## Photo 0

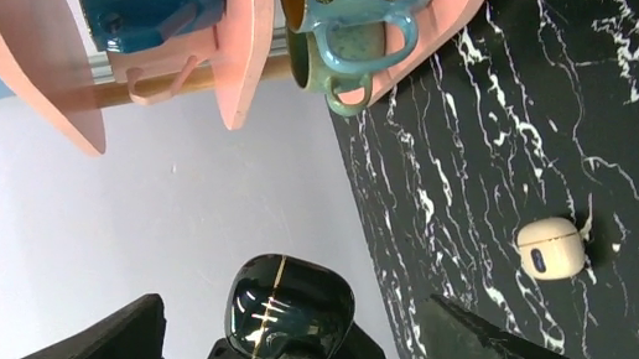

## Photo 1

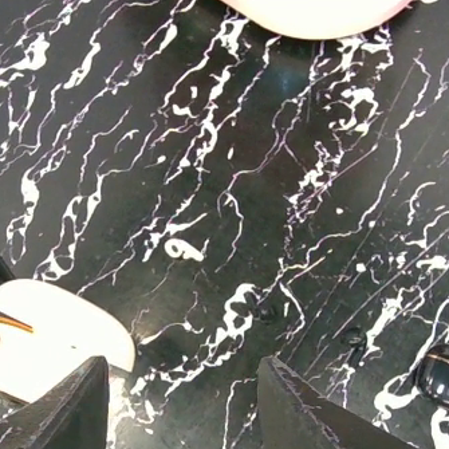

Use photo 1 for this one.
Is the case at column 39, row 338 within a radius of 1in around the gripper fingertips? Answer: no
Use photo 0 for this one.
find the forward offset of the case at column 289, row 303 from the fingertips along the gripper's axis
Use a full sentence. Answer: Along where the gripper points, the separation between its tips and the case at column 289, row 303 is 0.3in.
